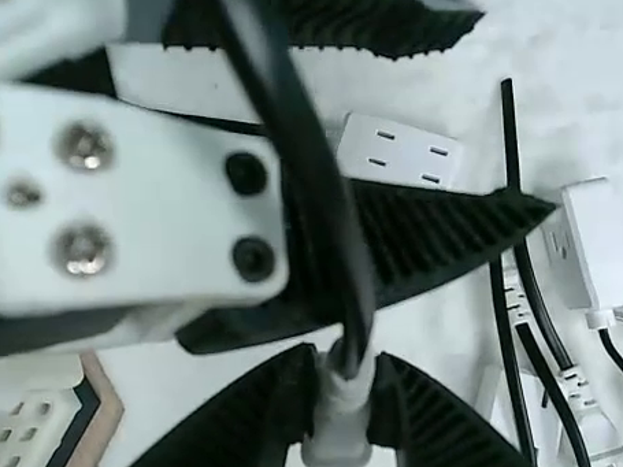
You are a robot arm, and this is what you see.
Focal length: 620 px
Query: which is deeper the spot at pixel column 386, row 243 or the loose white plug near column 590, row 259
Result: The loose white plug near column 590, row 259.
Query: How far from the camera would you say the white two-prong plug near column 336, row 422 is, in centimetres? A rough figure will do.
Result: 12 cm.
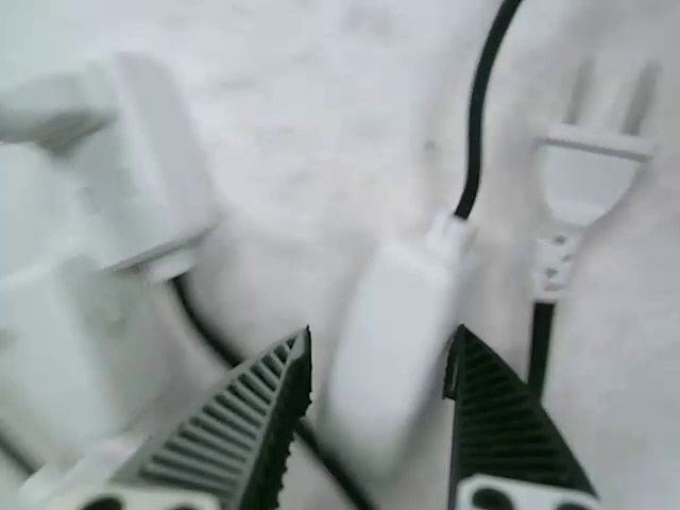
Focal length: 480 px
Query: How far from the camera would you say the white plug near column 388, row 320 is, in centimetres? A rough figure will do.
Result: 13 cm.
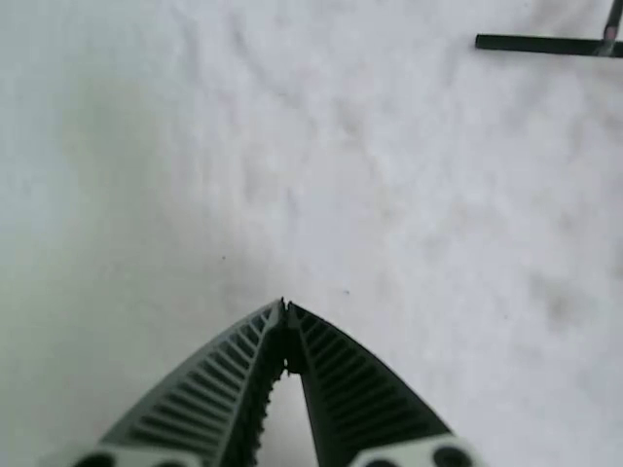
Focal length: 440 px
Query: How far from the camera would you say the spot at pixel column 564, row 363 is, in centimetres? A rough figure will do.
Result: 14 cm.
